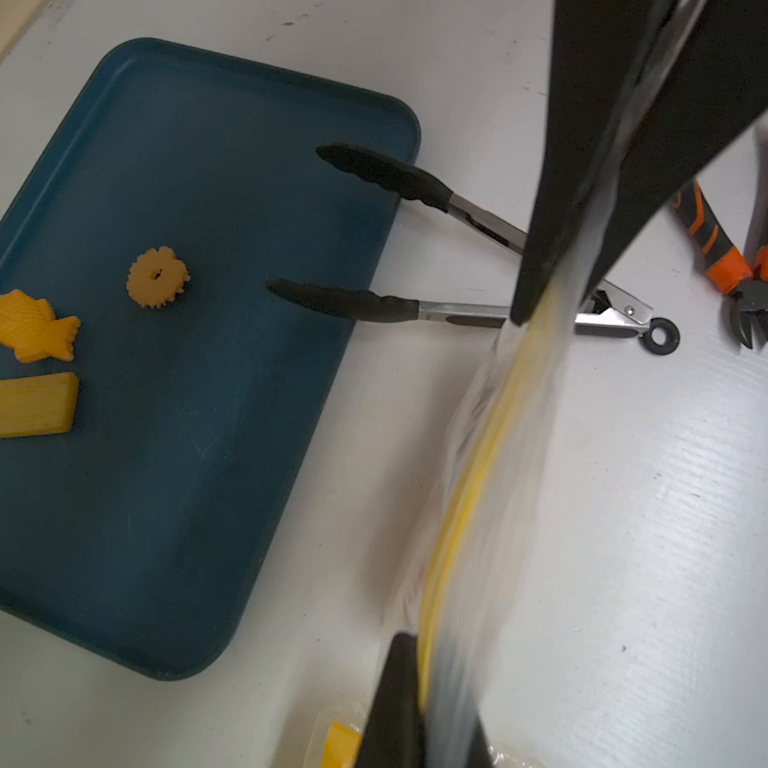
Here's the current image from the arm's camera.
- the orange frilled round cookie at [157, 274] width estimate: 3.9cm
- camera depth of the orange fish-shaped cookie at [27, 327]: 30.5cm
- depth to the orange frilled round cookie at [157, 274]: 32.4cm
